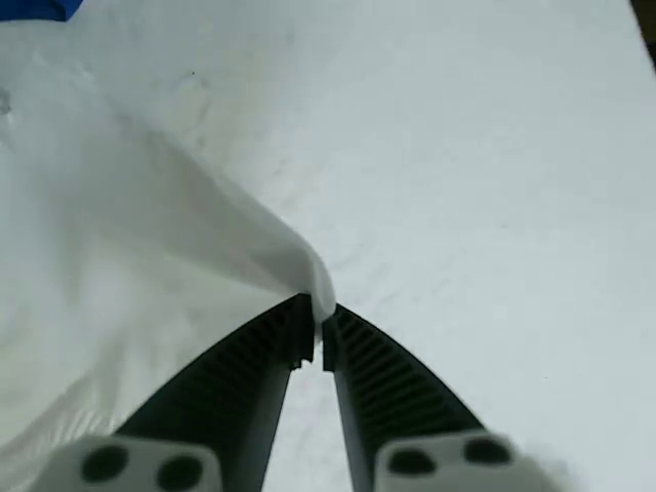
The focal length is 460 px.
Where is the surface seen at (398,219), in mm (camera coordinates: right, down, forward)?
(37, -16, 283)

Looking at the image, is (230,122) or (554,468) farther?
(554,468)

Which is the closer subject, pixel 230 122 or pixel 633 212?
pixel 230 122

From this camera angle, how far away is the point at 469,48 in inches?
11.24

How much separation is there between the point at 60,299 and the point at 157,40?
0.481ft

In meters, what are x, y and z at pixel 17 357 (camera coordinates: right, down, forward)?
(-0.118, 0.041, 0.170)

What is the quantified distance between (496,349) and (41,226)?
0.261 meters

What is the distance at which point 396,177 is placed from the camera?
0.281 metres

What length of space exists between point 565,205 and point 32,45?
1.059ft

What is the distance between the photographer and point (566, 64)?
301 millimetres

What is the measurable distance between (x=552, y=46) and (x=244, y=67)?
0.197 meters

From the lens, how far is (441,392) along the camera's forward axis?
0.230 feet

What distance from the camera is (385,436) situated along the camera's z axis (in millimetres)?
63

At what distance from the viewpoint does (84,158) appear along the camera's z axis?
17.4cm

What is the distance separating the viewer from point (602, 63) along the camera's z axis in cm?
30.7

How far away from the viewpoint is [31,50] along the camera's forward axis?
0.230 meters

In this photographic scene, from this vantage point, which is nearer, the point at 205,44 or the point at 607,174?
the point at 205,44
